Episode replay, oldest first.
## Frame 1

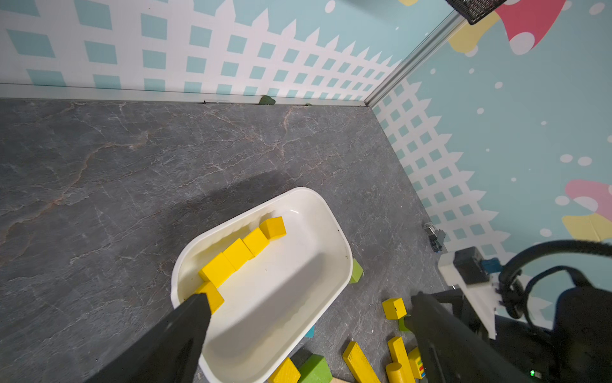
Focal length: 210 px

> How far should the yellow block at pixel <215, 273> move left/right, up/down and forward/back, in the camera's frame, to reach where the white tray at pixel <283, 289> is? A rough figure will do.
0.08 m to the right; 0.05 m down; 0.07 m forward
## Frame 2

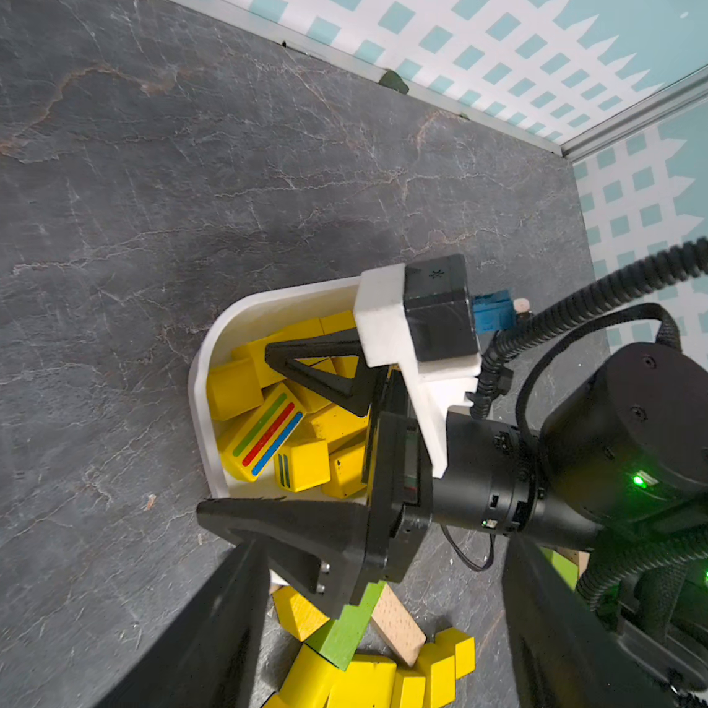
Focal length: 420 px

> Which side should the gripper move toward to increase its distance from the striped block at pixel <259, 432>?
right
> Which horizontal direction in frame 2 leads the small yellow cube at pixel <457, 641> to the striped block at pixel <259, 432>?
left
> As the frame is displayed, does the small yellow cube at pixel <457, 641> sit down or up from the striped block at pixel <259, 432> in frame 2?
down
